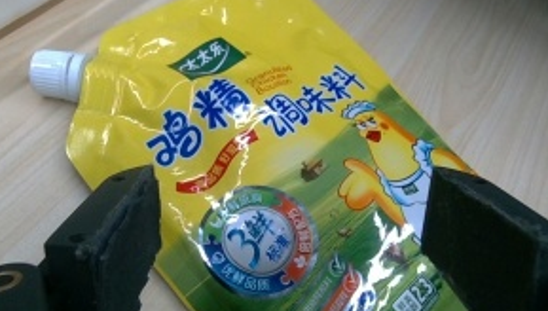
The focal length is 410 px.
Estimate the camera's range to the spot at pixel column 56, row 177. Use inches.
approx. 6.4 in
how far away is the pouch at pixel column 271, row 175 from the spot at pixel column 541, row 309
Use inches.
approx. 4.1 in
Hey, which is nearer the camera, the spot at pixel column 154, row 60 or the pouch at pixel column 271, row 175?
the pouch at pixel column 271, row 175
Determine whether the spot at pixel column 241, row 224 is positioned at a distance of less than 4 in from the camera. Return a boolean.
false
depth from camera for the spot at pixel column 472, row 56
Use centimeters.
approx. 26.4 cm
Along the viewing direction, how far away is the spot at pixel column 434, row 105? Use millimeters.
approx. 233 mm
